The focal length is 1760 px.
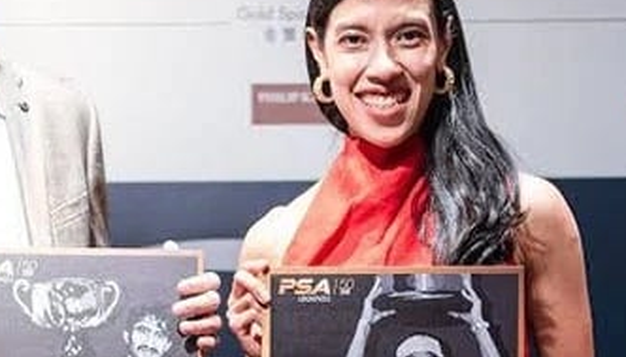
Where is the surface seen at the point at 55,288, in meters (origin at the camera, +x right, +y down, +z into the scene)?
(-0.41, 0.17, 2.75)

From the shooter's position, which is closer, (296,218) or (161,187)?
(296,218)

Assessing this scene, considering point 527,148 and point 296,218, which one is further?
point 527,148

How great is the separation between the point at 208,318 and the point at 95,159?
51 centimetres

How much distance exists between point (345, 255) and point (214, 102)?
119cm

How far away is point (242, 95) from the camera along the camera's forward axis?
13.4 feet

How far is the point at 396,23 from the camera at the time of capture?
9.69 ft

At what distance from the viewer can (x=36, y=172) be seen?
294 cm

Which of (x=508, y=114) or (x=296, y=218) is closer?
(x=296, y=218)

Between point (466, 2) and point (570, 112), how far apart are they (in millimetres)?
358

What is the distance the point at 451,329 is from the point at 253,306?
36 centimetres

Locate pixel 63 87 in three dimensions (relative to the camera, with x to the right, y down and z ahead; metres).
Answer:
(-0.45, -0.16, 3.14)

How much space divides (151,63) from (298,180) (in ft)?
1.44

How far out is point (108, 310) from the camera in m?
2.75

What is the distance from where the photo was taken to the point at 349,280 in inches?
110

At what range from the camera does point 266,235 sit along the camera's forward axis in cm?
317

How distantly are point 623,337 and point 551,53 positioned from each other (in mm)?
702

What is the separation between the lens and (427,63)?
117 inches

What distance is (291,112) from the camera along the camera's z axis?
4.11 meters

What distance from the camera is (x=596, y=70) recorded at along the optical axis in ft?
13.7

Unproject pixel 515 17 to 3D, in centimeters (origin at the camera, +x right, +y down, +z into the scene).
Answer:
(47, -37, 413)
